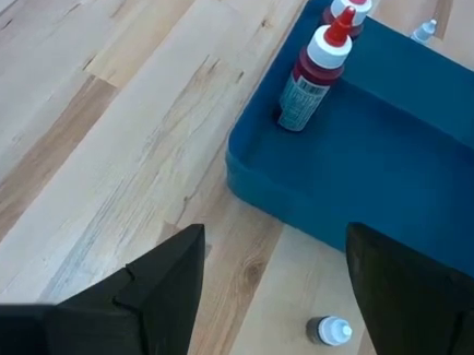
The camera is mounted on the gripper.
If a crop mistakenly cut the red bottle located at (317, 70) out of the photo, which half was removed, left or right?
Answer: Right
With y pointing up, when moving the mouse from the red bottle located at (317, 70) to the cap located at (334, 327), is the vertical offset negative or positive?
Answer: Negative
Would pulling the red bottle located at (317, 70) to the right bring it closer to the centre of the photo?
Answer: No
